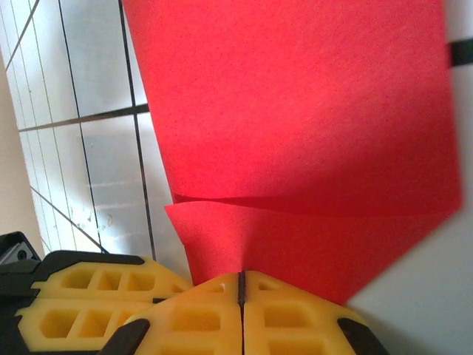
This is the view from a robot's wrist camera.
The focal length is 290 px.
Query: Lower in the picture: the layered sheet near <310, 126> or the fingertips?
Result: the fingertips
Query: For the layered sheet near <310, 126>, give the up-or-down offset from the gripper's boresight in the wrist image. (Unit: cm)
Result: up 5.4
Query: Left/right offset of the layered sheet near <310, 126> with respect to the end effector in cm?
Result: right 1.5
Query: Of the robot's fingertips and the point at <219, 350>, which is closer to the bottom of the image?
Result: the point at <219, 350>
